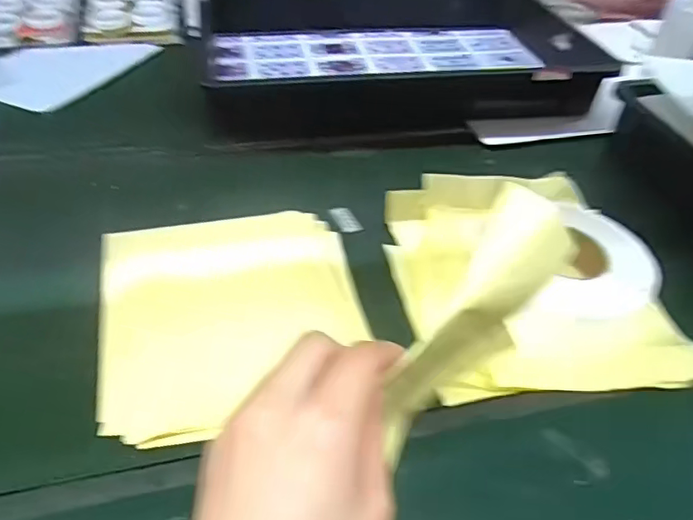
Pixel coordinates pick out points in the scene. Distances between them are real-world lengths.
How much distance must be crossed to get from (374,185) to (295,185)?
0.09m

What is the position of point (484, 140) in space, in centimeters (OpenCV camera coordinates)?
(18.1, -15.6, 74.5)

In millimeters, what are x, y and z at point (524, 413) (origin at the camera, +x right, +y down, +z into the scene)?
(137, 119, 428)

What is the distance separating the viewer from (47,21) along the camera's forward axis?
2.05 meters

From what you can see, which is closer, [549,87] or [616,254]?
[616,254]

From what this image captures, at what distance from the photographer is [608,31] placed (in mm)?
1137

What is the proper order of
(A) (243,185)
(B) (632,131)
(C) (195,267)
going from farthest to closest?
(B) (632,131), (A) (243,185), (C) (195,267)

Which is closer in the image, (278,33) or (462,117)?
(462,117)

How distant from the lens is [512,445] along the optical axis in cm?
42.1

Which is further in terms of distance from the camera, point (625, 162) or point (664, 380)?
point (625, 162)

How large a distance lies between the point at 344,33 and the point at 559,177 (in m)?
0.51

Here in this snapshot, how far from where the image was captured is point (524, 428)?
424 mm

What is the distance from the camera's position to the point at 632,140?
0.75 m

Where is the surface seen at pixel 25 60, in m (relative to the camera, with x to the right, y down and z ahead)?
(-0.471, -0.292, 0.829)

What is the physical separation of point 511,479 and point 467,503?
0.122 feet

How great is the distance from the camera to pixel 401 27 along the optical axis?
3.284 feet

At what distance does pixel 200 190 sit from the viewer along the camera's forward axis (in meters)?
0.64

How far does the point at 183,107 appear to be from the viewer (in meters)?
0.88

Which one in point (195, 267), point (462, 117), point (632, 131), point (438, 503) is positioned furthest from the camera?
point (462, 117)

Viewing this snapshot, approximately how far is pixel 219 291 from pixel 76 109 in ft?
1.41

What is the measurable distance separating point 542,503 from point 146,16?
2.24 metres

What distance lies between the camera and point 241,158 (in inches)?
26.26

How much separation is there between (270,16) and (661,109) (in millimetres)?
630
